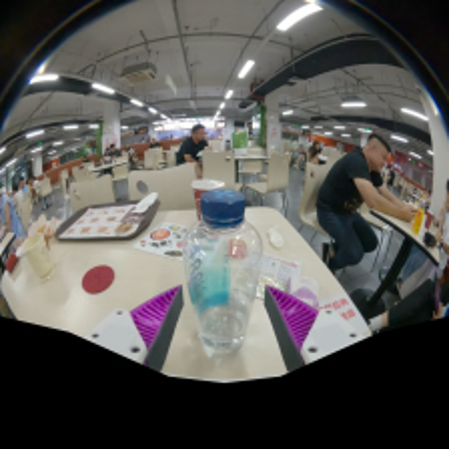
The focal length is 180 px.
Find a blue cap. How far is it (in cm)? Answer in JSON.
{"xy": [221, 209], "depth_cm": 11.4}
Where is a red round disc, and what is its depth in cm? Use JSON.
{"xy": [97, 279], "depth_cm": 28.4}
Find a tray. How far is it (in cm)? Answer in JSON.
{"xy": [151, 211], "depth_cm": 52.8}
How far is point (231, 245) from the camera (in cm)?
11.6
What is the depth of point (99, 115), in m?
4.618
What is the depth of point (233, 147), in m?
2.317
